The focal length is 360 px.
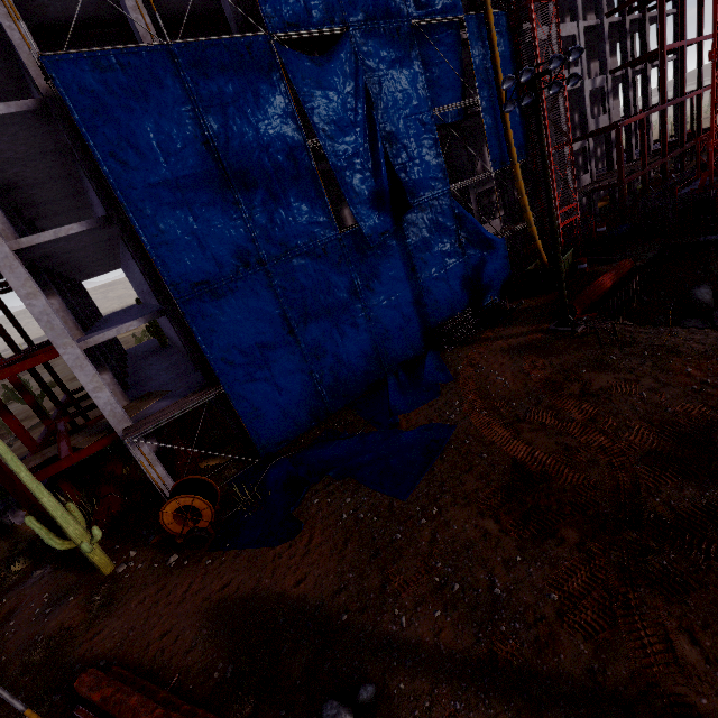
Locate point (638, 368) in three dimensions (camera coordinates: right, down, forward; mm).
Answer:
(10611, 361, 13609)

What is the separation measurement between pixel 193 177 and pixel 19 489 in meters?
13.5

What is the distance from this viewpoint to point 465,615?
819 cm

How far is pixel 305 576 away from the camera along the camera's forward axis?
10.4 metres

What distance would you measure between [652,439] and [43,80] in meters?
22.9

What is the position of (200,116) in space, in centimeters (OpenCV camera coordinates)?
(-595, -910, 1345)

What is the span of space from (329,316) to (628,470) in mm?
12831

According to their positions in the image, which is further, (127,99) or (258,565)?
(127,99)

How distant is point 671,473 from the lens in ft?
31.3

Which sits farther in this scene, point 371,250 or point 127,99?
point 371,250

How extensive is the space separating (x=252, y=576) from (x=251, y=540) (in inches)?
58.4

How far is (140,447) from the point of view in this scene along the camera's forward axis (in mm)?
15484

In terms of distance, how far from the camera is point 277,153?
15164 mm

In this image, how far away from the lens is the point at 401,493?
12016 millimetres

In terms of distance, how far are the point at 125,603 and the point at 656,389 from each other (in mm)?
19202

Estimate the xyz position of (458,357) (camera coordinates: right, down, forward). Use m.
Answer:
(5.37, -0.09, 19.41)

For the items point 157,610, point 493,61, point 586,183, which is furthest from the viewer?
point 586,183

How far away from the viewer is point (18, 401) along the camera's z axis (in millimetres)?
29562

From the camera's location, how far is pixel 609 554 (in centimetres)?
827

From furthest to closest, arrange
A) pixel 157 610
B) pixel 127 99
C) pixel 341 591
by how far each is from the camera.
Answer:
1. pixel 127 99
2. pixel 157 610
3. pixel 341 591

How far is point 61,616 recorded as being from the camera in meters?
11.9

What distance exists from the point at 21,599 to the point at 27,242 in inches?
534
